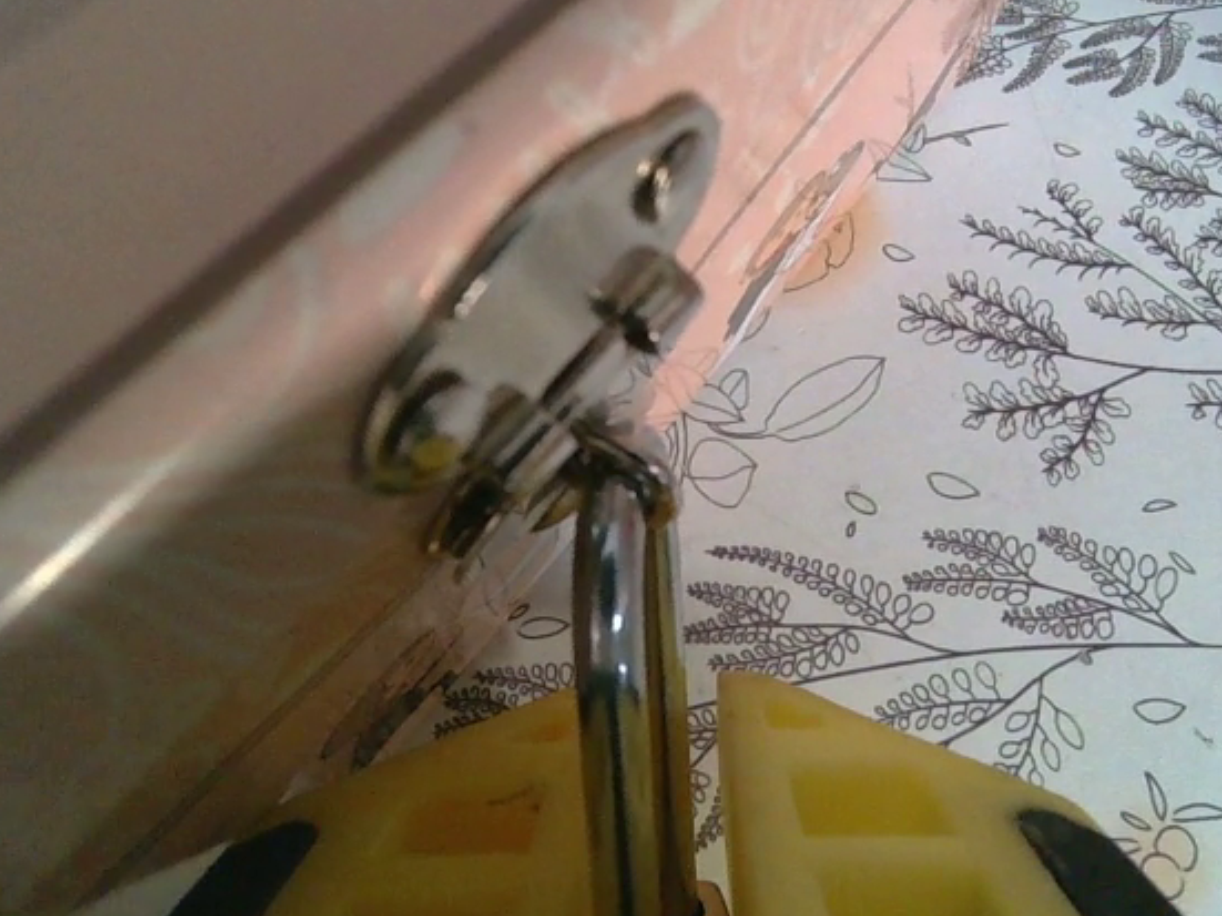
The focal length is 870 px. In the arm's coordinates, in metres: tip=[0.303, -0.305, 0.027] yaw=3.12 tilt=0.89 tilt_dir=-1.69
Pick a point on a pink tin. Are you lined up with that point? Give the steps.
Pink tin: at (198, 316)
Going straight down, the gripper lands at: (655, 728)
Error right in the picture ≈ -0.028 m
Error up in the picture ≈ 0.013 m
Picture right, in the arm's axes = (cos(yaw), sin(yaw)) = (cos(3.12), sin(3.12)) = (-1.000, 0.022)
Picture up, in the arm's axes = (-sin(yaw), cos(yaw)) = (-0.022, -1.000)
Move = error right × picture right + error up × picture up = -0.028 × (-1.000, 0.022) + 0.013 × (-0.022, -1.000) = (0.028, -0.014) m
New position = tip + move = (0.303, -0.305) + (0.028, -0.014) = (0.331, -0.319) m
Distance to move = √(0.028² + (-0.014)²) = 0.031 m
Lined up (within 0.02 m)? 0.031 ≥ 0.02, so no
